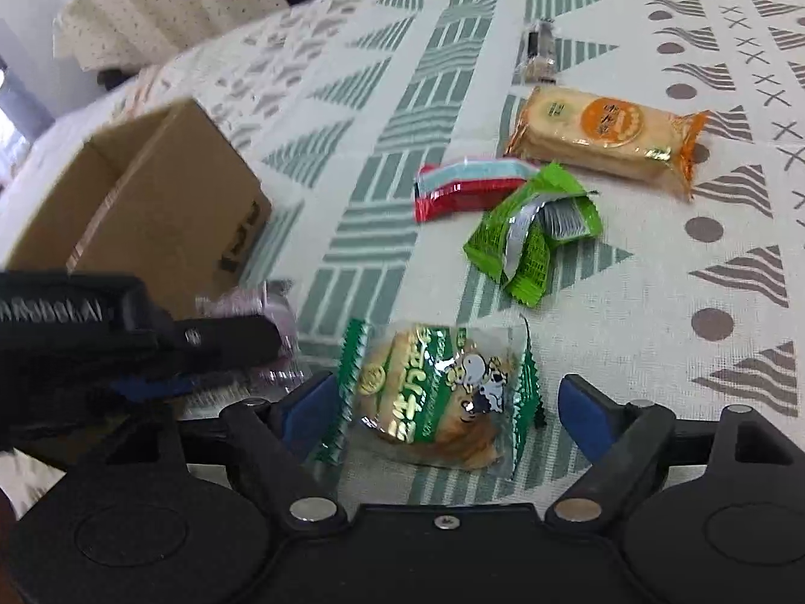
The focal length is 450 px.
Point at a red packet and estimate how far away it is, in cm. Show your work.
Location: (471, 188)
Endpoints: (413, 196), (538, 171)
Size in the image = sqrt((538 - 413)^2 + (196 - 171)^2) = 127 px
Real size ≈ 6.4 cm
Distance = focal length * real size / size in the image = 450 * 6.4 / 127 = 22.7 cm
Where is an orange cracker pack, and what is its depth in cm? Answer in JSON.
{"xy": [607, 132], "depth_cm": 19.2}
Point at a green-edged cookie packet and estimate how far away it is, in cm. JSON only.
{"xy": [434, 395], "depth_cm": 12.6}
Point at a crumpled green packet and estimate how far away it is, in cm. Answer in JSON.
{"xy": [531, 235], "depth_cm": 16.8}
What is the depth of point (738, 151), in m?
0.185
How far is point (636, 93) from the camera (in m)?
0.225
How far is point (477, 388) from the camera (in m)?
0.124
